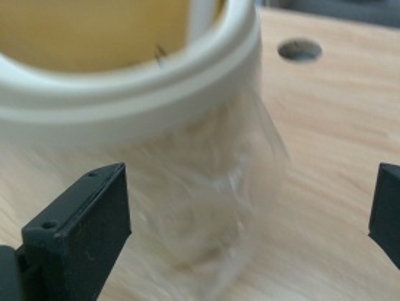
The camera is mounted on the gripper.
depth of the surface at (227, 191) ... 0.137 meters
the white collar at (97, 80) camera range ... 0.099 meters
camera-to-container at (136, 130) distance ... 0.106 meters
